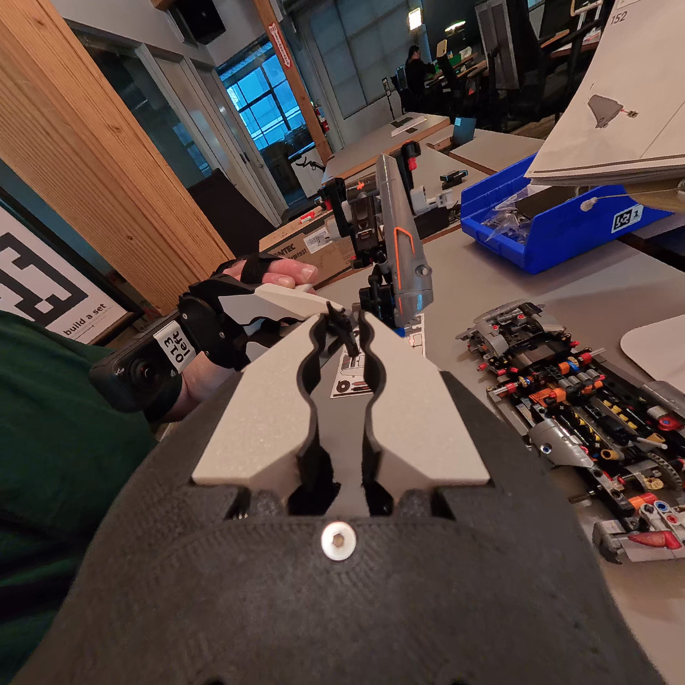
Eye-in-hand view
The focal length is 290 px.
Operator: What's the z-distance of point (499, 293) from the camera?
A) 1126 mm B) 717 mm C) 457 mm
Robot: C) 457 mm
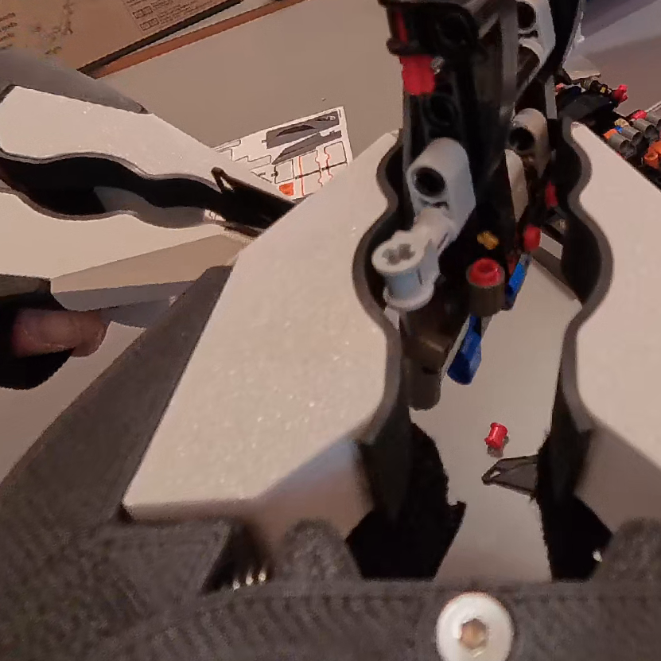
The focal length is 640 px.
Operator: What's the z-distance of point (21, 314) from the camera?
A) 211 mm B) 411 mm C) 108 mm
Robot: A) 211 mm
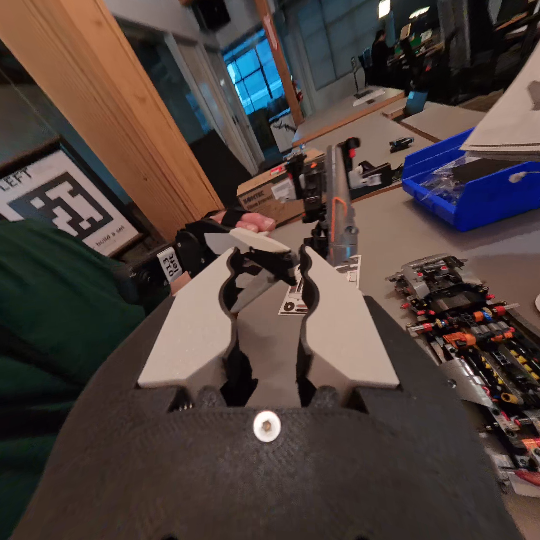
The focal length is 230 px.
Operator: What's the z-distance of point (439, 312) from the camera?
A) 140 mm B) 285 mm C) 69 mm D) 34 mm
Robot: B) 285 mm
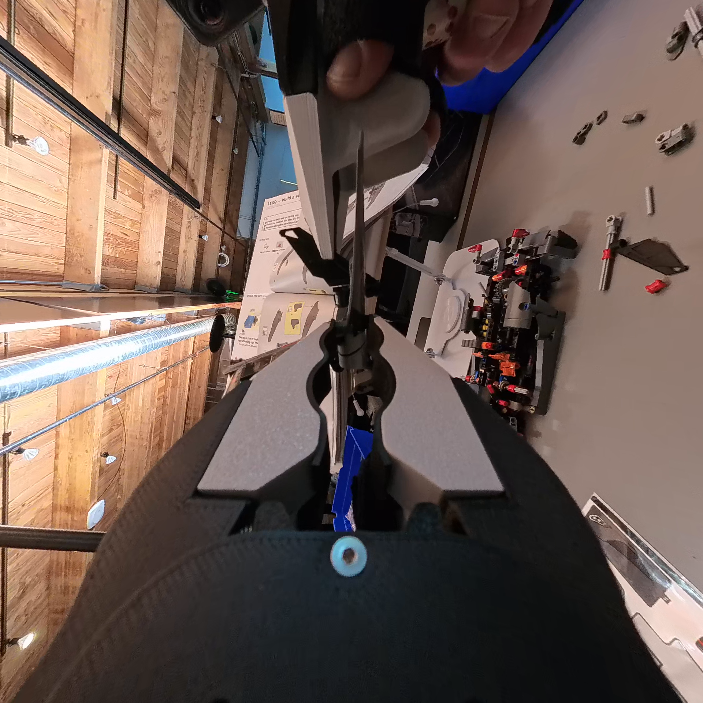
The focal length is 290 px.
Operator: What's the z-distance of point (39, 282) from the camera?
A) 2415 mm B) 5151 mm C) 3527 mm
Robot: A) 2415 mm
